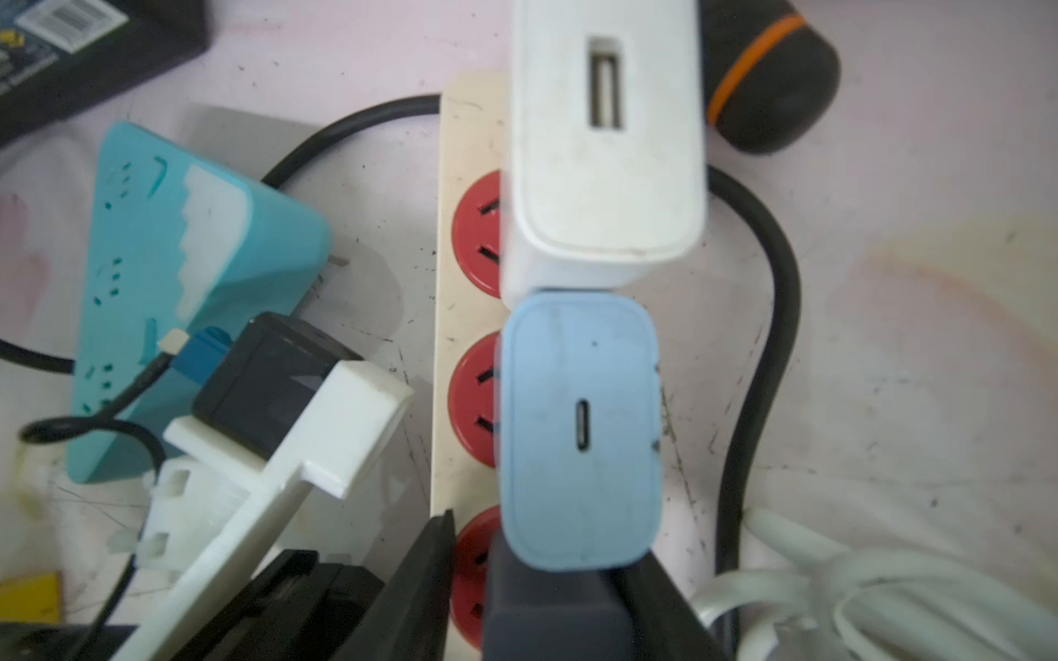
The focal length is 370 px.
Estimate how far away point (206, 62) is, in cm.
20.4
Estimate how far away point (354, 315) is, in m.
0.170
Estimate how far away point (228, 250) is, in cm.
12.6
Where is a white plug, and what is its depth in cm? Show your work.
Pixel: (604, 182)
Opposite edges: (508, 154), (705, 154)
Apparent size = 705 - 508 = 197 px
Real size ≈ 2.8 cm
Distance from the camera = focal length * real size / apparent size = 370 * 2.8 / 197 = 5.3 cm
